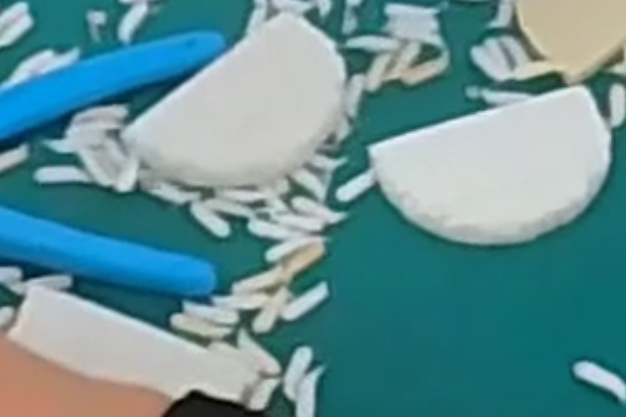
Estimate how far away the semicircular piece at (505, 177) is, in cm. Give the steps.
Opposite edges: (386, 200), (610, 130)
True size: about 6.8 cm
Size in pixels = sqrt((610 - 386)^2 + (200 - 130)^2) = 235 px
Focal length: about 1560 px
Distance from the camera = focal length * true size / size in pixels = 1560 * 6.8 / 235 = 45.1 cm
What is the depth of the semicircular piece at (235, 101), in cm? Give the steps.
Opposite edges: (156, 178), (334, 43)
True size: about 6.6 cm
Size in pixels = sqrt((334 - 156)^2 + (178 - 43)^2) = 223 px
Distance from the camera = focal length * true size / size in pixels = 1560 * 6.6 / 223 = 46.2 cm
